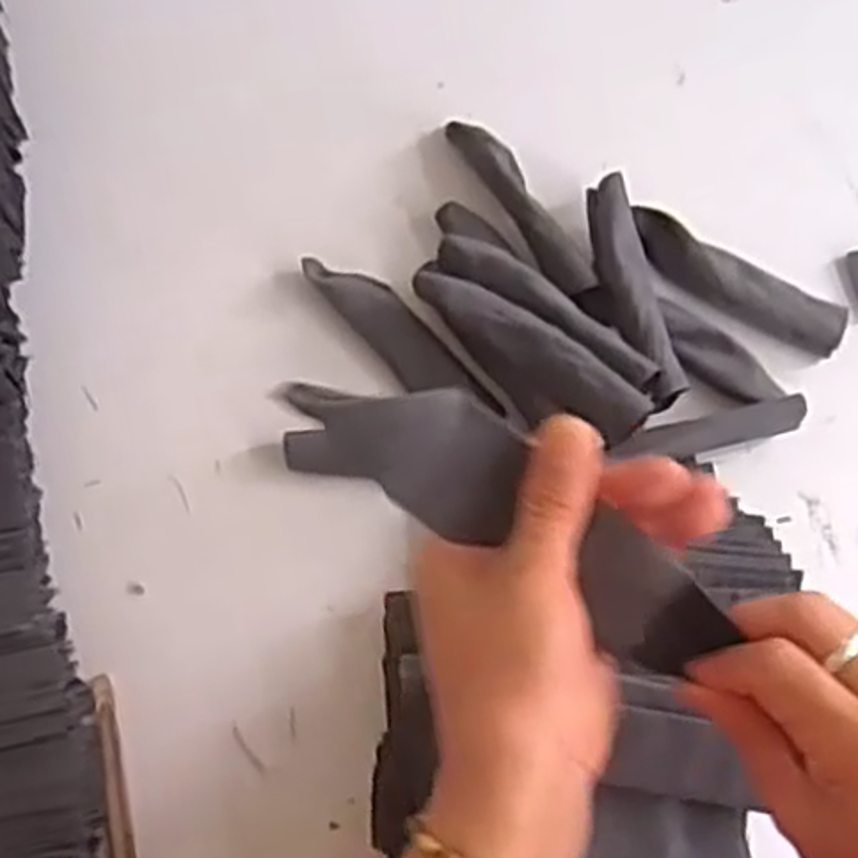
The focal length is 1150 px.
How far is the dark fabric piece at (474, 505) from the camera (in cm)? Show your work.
Opposite edges: (287, 386), (730, 648)
True span: about 17.9 cm
Span in the image = sqrt((730 - 287)^2 + (648 - 386)^2) = 515 px
Distance = focal length * true span / span in the image = 1150 * 17.9 / 515 = 40.0 cm
